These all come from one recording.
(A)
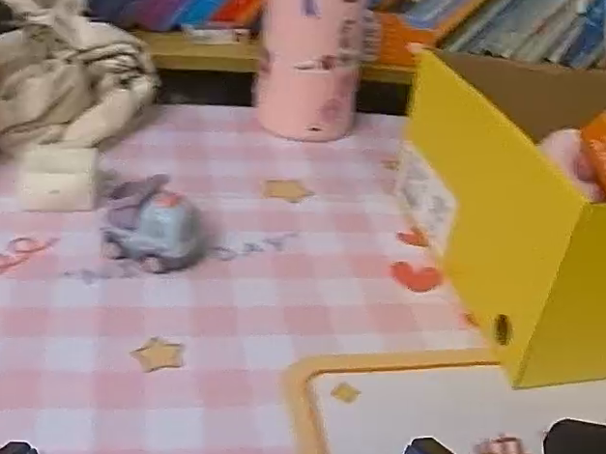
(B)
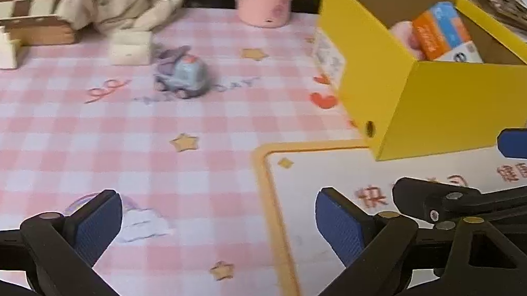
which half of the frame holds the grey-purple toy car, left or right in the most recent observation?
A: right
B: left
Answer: B
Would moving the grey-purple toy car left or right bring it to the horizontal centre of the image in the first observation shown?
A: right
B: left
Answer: A
